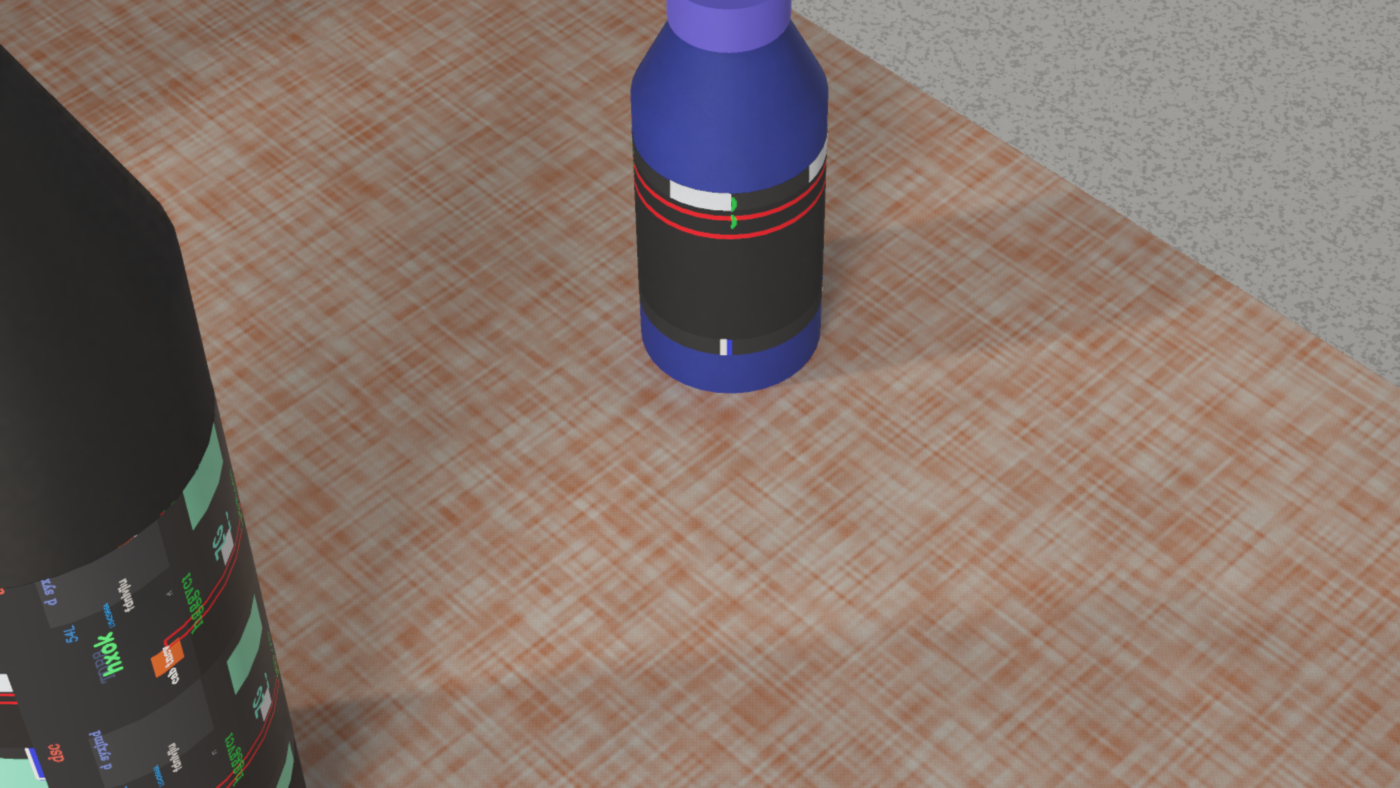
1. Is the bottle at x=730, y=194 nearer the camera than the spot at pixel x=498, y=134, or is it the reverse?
The bottle at x=730, y=194
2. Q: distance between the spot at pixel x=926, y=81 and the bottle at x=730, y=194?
151.0 cm
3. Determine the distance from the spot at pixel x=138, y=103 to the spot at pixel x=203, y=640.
31.3 cm
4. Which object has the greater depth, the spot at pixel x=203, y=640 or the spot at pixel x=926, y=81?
The spot at pixel x=926, y=81
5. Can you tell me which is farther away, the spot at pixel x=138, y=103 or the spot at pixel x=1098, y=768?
The spot at pixel x=138, y=103
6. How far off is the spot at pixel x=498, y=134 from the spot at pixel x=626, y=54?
5.2 cm
